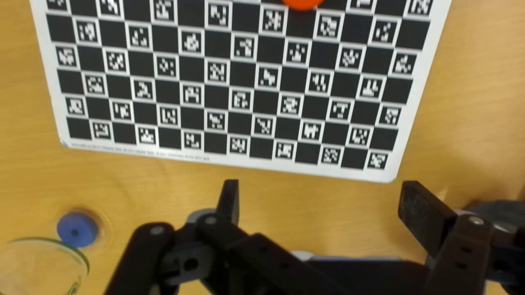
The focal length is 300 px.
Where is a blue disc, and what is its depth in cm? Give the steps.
Position in the image: (77, 229)
Edge pixels: (59, 220), (96, 239)
Apparent size = √((96 − 59)² + (239 − 220)²) = 42 px
Actual size ≈ 3.9 cm
Distance = focal length × actual size / apparent size = 300 × 3.9 / 42 = 27.9 cm
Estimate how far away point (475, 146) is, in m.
0.255
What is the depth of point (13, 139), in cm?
28.0
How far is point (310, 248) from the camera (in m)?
0.303
